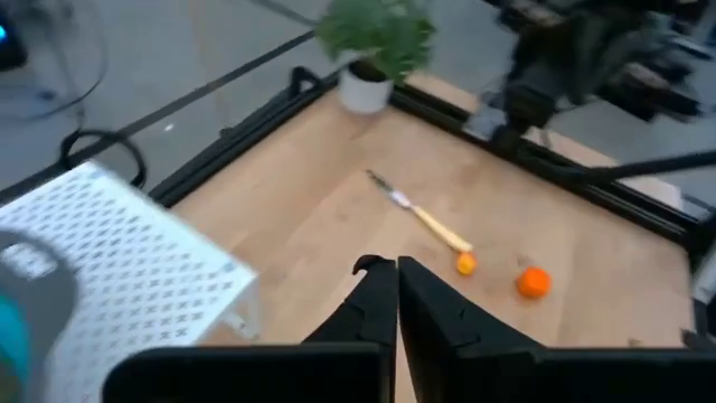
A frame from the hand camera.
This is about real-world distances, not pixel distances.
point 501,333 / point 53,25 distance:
3.11 m.
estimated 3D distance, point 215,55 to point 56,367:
2.46 m.
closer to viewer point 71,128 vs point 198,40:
Point 71,128.
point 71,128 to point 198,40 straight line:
1.06 m.
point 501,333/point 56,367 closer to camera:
Point 501,333.
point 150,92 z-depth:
1.98 m.
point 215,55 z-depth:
2.33 m.
